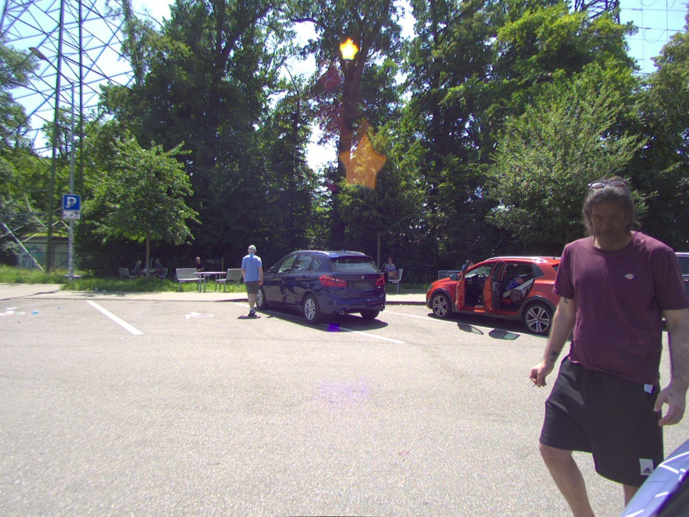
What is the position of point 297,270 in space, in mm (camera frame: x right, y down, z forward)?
(-1126, 273, 10346)

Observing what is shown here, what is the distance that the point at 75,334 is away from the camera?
7.56 m

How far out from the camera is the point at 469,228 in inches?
957

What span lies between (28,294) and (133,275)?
7922mm

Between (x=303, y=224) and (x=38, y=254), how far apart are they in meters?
26.1

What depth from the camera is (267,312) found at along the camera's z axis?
35.6 ft

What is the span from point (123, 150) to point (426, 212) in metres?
17.8

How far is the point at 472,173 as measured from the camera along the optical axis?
25.3 metres

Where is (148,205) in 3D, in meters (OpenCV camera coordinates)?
(-8.23, -2.13, 17.68)

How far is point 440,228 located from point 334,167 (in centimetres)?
895

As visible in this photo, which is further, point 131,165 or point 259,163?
point 259,163

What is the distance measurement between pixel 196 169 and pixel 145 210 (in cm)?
966

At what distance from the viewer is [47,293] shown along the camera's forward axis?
14756 mm

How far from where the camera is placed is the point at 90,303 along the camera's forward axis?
12457 mm

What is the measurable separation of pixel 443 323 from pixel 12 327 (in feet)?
28.9

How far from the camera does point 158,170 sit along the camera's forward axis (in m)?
17.6

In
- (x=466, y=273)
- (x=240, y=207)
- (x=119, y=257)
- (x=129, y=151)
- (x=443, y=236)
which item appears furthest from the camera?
(x=119, y=257)

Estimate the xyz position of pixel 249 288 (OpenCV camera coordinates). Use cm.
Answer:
(-232, 70, 1044)

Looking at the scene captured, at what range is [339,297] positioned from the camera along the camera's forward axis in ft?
28.9

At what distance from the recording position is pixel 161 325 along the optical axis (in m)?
8.67

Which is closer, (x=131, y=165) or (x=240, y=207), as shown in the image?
(x=131, y=165)

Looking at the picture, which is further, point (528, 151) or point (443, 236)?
point (443, 236)

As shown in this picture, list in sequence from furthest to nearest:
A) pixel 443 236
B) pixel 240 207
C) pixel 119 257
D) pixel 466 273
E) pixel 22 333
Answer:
pixel 119 257
pixel 240 207
pixel 443 236
pixel 466 273
pixel 22 333
